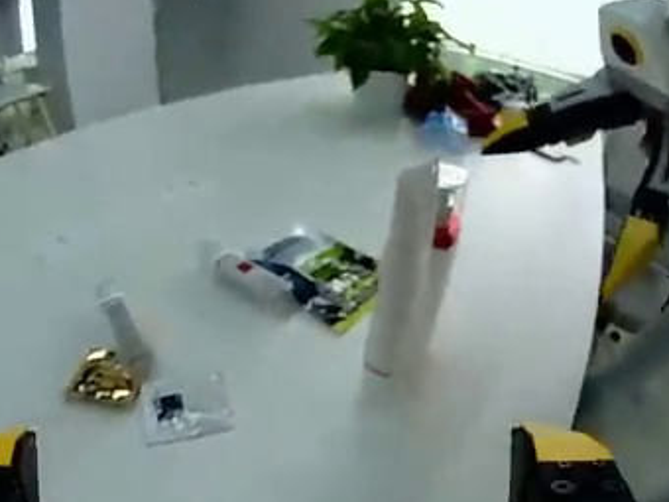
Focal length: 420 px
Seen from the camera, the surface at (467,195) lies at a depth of 660 mm.
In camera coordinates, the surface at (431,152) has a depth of 835 mm.
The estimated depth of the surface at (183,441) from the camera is 262 mm.
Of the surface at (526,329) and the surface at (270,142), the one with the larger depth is the surface at (270,142).
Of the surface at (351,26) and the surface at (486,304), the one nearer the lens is the surface at (486,304).
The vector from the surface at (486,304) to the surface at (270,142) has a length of 560 mm.
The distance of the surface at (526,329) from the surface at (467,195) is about 315 mm.
